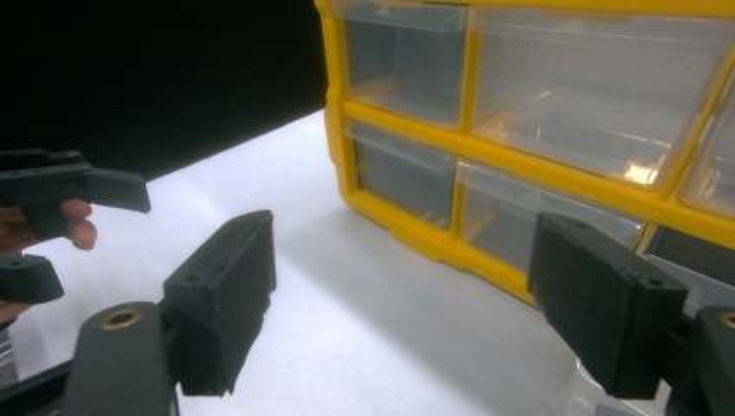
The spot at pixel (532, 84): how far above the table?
roughly 16.1 cm
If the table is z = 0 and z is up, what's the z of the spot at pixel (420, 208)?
roughly 3.6 cm
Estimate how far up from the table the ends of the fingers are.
roughly 16.8 cm
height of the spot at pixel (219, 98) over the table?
roughly 6.4 cm
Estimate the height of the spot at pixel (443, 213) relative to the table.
roughly 4.3 cm
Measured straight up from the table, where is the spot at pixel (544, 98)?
roughly 15.4 cm
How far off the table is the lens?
roughly 24.1 cm
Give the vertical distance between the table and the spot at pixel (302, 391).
roughly 0.0 cm
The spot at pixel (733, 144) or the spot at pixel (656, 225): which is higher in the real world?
the spot at pixel (733, 144)
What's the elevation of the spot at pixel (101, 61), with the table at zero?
roughly 14.2 cm
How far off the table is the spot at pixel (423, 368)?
roughly 0.0 cm
